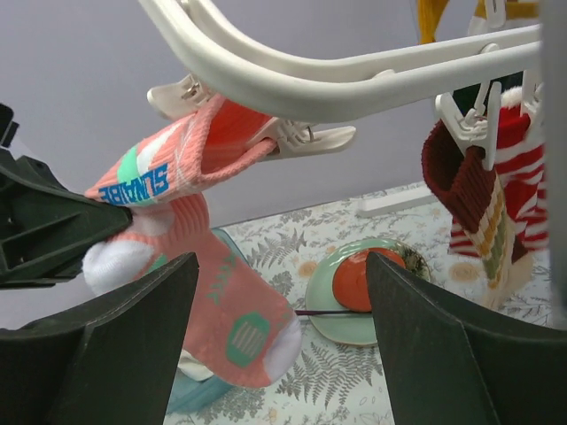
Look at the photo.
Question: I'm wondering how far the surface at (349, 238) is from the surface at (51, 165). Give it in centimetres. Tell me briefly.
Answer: The distance from the surface at (51, 165) to the surface at (349, 238) is 78.7 centimetres.

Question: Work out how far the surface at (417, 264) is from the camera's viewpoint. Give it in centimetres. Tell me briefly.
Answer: Relative to the camera, the surface at (417, 264) sits at a depth of 52.8 centimetres.

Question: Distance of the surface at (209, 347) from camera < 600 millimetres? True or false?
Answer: True

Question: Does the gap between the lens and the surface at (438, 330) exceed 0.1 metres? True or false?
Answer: False

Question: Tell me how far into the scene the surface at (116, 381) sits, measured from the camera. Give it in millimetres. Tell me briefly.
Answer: Looking through the camera, the surface at (116, 381) is about 79 millimetres away.

